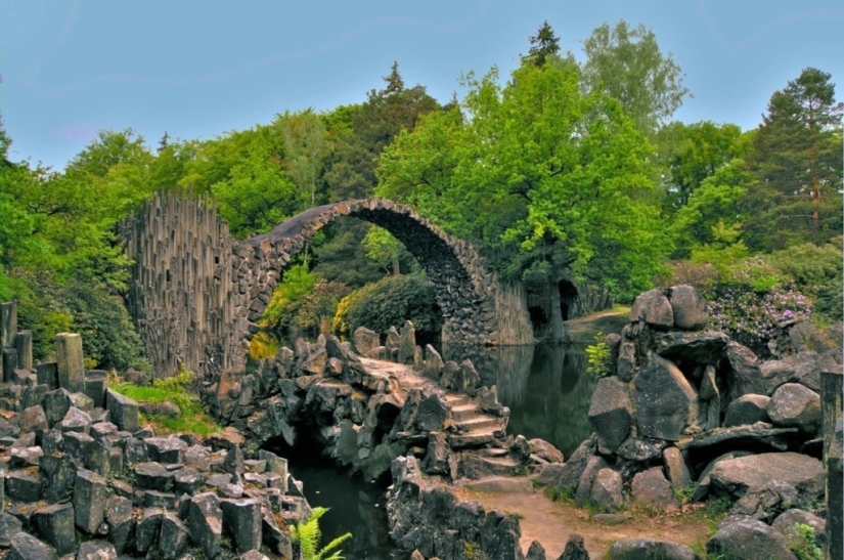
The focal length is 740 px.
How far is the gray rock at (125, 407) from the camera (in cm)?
579.7
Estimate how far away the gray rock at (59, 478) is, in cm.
444.9
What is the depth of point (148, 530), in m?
4.46
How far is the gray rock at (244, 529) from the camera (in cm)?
466.4
